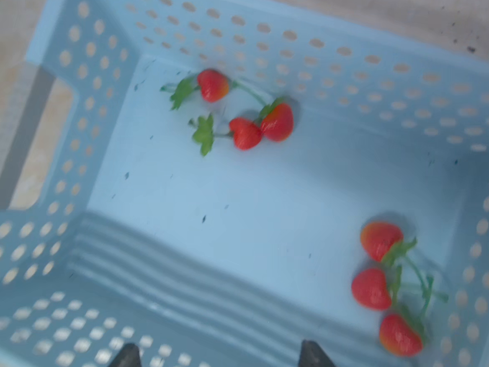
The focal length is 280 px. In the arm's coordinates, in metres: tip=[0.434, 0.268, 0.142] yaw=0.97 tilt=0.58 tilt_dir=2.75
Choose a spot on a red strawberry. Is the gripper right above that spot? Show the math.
Red strawberry: pixel (214, 83)
Going straight down, the gripper lands at: (244, 271)
Offset right in the image ≈ -0.022 m
Offset up in the image ≈ 0.131 m
Image right, in the arm's axes = (cos(yaw), sin(yaw)) = (cos(0.97), sin(0.97)) = (0.565, 0.825)
Image up, in the arm's axes = (-sin(yaw), cos(yaw)) = (-0.825, 0.565)
Move = offset right × image right + offset up × image up = -0.022 × (0.565, 0.825) + 0.131 × (-0.825, 0.565) = (-0.121, 0.056) m
Target = tip + move = (0.434, 0.268) + (-0.121, 0.056) = (0.313, 0.324) m
Distance to move = √((-0.121)² + 0.056²) = 0.133 m
Lined up (within 0.02 m)? 0.133 ≥ 0.02, so no
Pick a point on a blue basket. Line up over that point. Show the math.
Blue basket: pixel (200, 258)
Going straight down, the gripper lands at: (244, 271)
Offset right in the image ≈ -0.034 m
Offset up in the image ≈ 0.008 m
Image right, in the arm's axes = (cos(yaw), sin(yaw)) = (cos(0.97), sin(0.97)) = (0.565, 0.825)
Image up, in the arm's axes = (-sin(yaw), cos(yaw)) = (-0.825, 0.565)
Move = offset right × image right + offset up × image up = -0.034 × (0.565, 0.825) + 0.008 × (-0.825, 0.565) = (-0.026, -0.024) m
Target = tip + move = (0.434, 0.268) + (-0.026, -0.024) = (0.408, 0.244) m
Distance to move = √((-0.026)² + (-0.024)²) = 0.035 m
Lined up before the move (within 0.02 m)? 0.035 ≥ 0.02, so no
